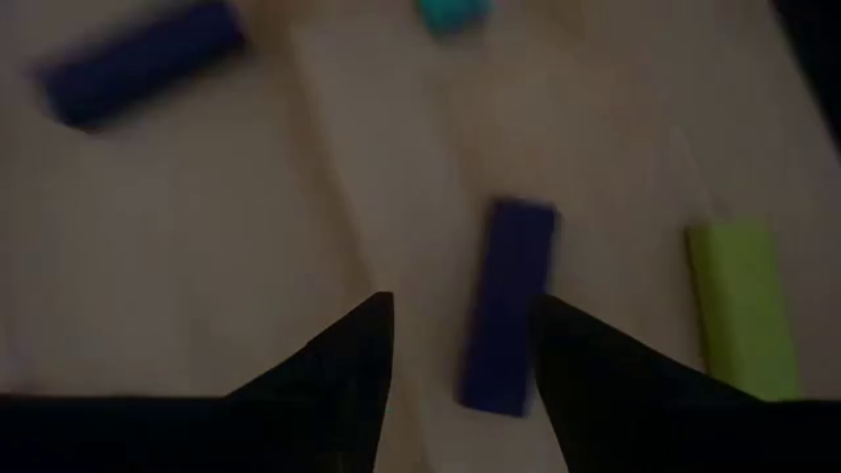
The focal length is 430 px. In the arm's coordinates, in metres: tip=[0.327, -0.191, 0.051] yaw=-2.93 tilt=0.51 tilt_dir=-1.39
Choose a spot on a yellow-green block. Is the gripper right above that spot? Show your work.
Yellow-green block: pixel (752, 356)
Spot straight below the gripper: (448, 313)
Offset right in the picture ≈ 0.108 m
Offset up in the picture ≈ -0.015 m
Picture right, in the arm's axes = (cos(yaw), sin(yaw)) = (cos(-2.93), sin(-2.93)) = (-0.978, -0.210)
Picture up, in the arm's axes = (-sin(yaw), cos(yaw)) = (0.210, -0.978)
Move = offset right × picture right + offset up × picture up = 0.108 × (-0.978, -0.210) + (-0.015) × (0.210, -0.978) = (-0.109, -0.008) m
Goal = tip + move = (0.327, -0.191) + (-0.109, -0.008) = (0.218, -0.199) m
Length of the move = √((-0.109)² + (-0.008)²) = 0.109 m
Lined up (within 0.02 m)? 0.109 ≥ 0.02, so no
